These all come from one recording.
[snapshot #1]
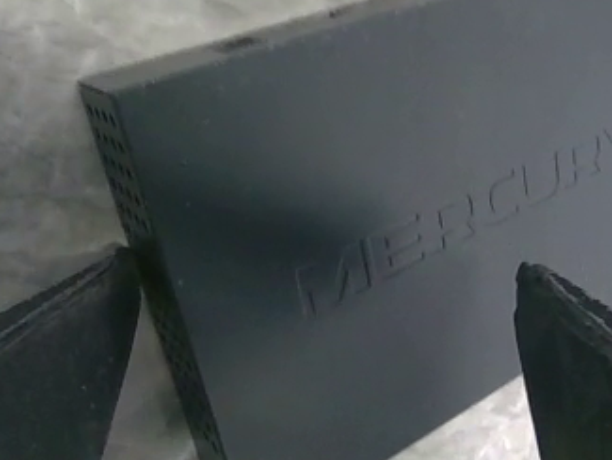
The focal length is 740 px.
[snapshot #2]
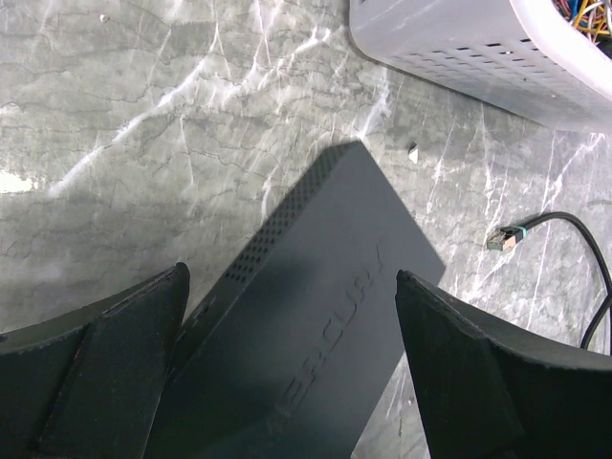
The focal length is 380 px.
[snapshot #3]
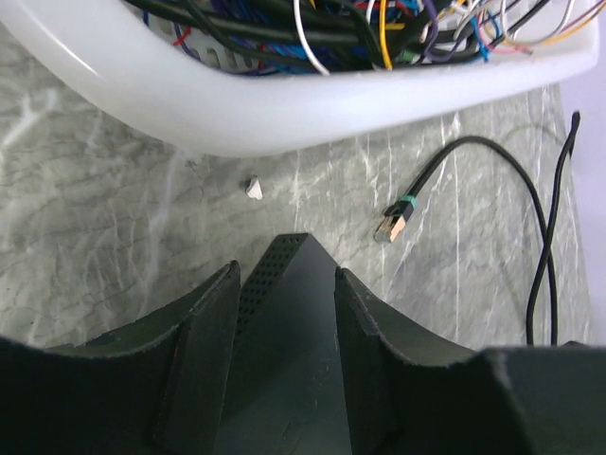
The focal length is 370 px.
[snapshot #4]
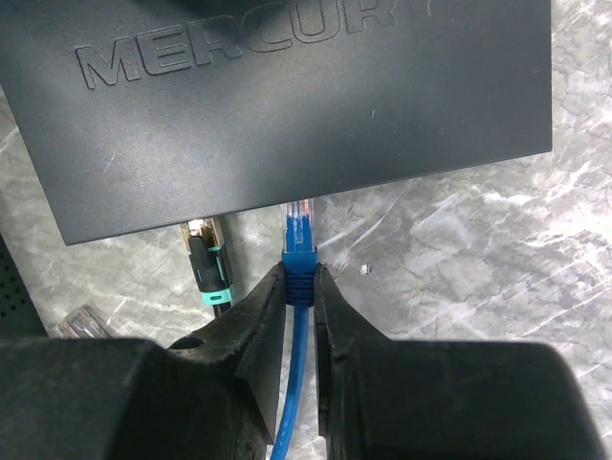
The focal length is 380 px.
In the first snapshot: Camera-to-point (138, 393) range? 16.5 cm
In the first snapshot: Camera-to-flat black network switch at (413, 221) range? 15.9 cm
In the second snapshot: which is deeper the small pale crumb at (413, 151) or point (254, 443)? the small pale crumb at (413, 151)
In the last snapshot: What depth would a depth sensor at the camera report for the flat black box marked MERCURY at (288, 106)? 11.1 cm
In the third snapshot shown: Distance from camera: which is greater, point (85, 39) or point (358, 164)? point (358, 164)
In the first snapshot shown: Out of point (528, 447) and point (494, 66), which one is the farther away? point (528, 447)
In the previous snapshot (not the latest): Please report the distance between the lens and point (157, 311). 9.6 cm
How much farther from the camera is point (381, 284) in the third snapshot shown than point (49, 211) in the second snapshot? 12.4 cm
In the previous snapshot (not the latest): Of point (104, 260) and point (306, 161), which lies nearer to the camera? point (104, 260)
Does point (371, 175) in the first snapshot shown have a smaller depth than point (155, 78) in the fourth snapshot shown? no
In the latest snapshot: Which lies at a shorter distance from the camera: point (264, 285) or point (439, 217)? point (264, 285)
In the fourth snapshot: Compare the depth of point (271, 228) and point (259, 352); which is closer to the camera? point (259, 352)
